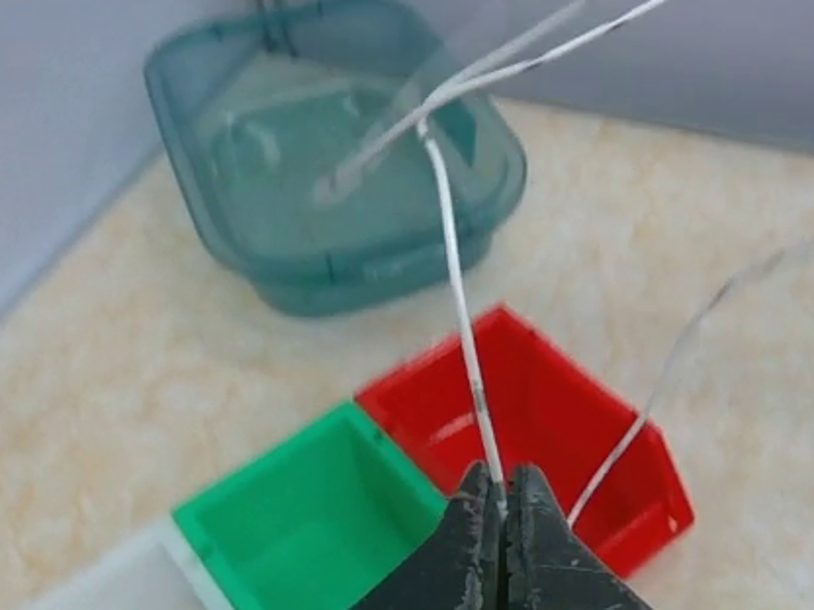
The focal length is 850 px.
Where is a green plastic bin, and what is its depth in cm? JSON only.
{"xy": [310, 524], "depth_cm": 53.2}
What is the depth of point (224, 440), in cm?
58.3
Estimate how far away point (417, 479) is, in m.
0.471
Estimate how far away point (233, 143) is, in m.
0.790
